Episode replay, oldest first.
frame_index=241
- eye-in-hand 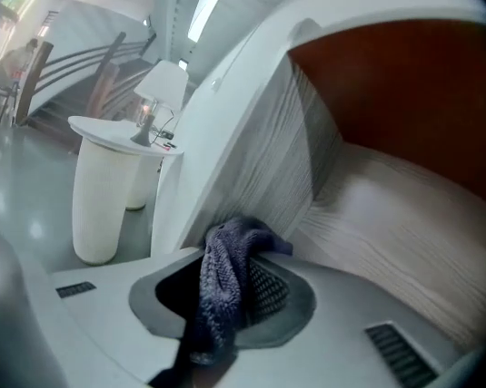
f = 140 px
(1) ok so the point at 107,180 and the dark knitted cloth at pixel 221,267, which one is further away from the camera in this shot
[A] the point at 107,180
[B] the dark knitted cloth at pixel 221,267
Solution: [A]
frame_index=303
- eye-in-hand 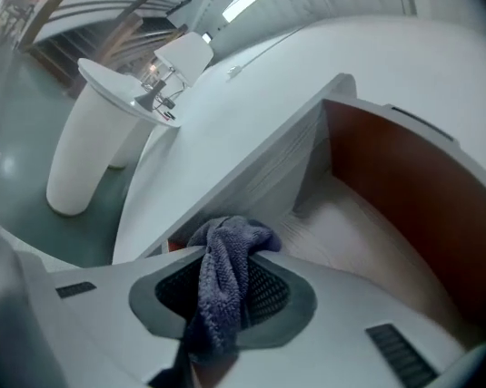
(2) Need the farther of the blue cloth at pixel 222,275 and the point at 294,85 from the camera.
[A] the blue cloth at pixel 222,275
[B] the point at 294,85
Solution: [B]
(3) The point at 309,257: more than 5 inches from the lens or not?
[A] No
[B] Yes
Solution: [B]
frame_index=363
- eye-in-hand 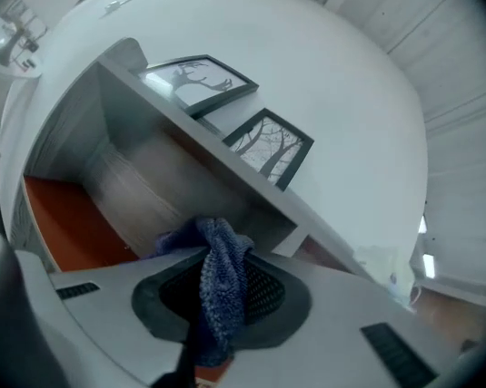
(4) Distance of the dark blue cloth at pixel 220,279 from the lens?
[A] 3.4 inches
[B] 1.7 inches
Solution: [A]
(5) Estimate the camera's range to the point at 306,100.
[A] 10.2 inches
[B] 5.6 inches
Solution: [A]
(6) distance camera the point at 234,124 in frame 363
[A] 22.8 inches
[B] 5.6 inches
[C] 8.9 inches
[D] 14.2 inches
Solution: [C]
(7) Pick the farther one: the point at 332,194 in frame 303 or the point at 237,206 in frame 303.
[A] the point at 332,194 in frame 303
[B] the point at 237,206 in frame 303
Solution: [A]
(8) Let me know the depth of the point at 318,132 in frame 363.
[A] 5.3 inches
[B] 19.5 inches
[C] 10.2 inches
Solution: [C]
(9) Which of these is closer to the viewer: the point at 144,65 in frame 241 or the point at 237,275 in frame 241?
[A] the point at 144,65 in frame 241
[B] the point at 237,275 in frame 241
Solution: [B]
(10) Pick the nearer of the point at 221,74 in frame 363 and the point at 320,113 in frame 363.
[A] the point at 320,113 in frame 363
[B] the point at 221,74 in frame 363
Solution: [B]
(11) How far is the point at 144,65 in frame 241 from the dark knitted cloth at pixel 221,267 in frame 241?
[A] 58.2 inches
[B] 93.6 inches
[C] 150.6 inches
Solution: [C]
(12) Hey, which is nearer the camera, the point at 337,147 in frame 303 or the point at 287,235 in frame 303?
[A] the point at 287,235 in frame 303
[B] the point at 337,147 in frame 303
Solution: [B]
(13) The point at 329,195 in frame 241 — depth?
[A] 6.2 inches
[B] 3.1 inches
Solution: [A]
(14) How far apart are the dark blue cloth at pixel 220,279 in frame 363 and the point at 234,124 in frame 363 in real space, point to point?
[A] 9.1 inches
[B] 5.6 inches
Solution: [A]
